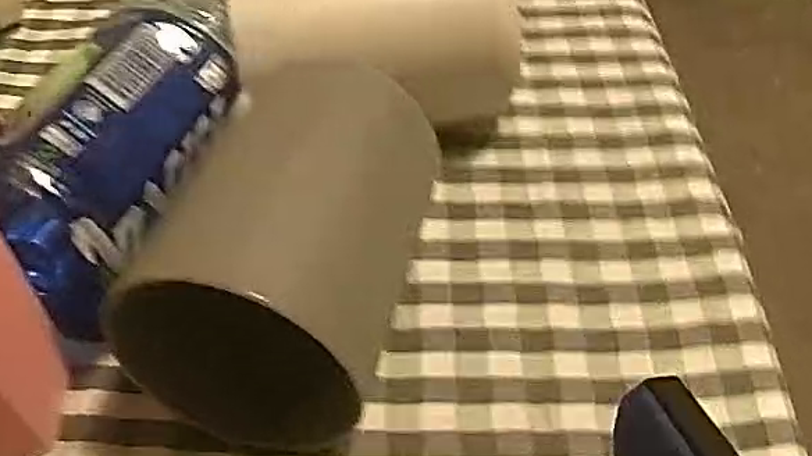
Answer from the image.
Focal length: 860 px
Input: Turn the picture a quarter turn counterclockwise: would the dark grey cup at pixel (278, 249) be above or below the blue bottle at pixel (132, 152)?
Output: above
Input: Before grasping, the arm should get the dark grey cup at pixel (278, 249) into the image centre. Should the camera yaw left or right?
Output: left
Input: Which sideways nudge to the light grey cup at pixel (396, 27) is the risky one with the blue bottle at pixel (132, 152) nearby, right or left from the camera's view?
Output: left
